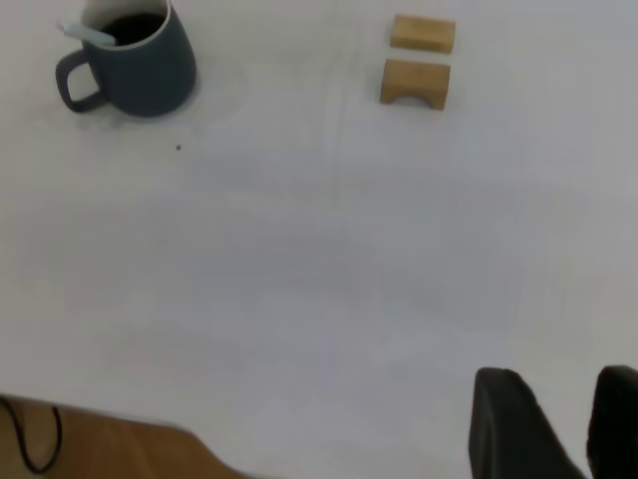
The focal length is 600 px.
Give me the depth of the surface at (483,217).
~51.9 centimeters.
Could you tell me how far apart the surface at (360,271) and the surface at (189,108) really are?
~22.8 centimeters.
How far does the surface at (336,330) lie from the point of view of this shot?
~47.5 centimeters.
Next, the distance between the surface at (483,217) and the surface at (336,330).
~16.3 centimeters.
Find the distance between the surface at (344,189) and the surface at (284,214).
~5.8 centimeters.
Where along the depth axis is the surface at (284,214), counting from the camera?
~52.2 centimeters.
Depth of the surface at (344,189) from the viewer?
~53.2 centimeters.
